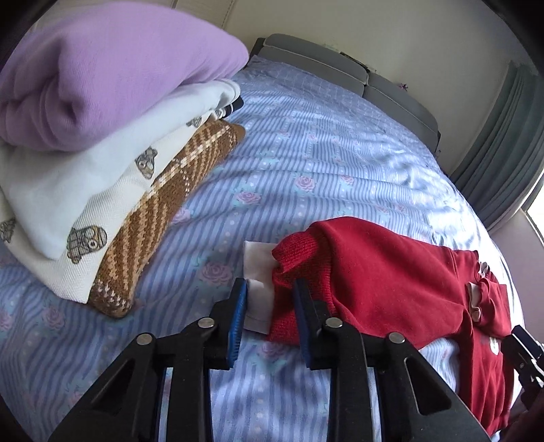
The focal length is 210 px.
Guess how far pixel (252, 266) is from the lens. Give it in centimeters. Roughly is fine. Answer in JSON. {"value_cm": 12}
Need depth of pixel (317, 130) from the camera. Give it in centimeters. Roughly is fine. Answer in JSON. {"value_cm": 36}
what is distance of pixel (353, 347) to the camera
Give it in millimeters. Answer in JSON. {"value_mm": 61}
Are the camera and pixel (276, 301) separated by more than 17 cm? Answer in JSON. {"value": false}
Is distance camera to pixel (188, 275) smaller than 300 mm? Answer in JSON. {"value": true}
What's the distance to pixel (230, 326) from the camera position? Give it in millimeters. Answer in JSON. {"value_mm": 75}
